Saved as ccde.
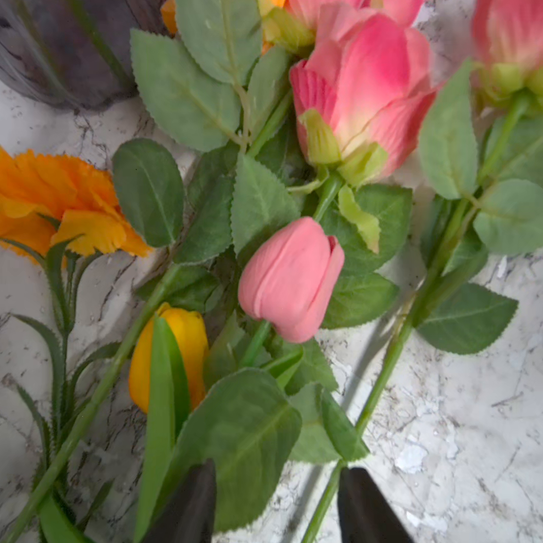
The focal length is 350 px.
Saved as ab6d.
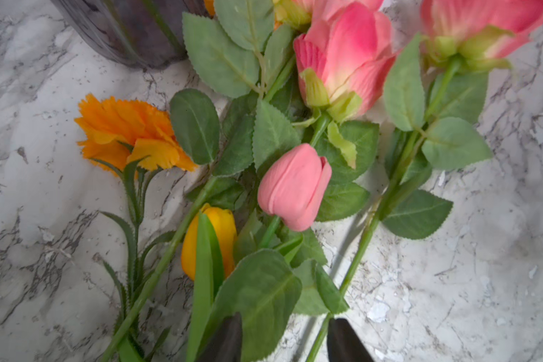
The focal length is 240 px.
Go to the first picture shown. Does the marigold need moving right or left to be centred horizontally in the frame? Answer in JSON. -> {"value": "right"}
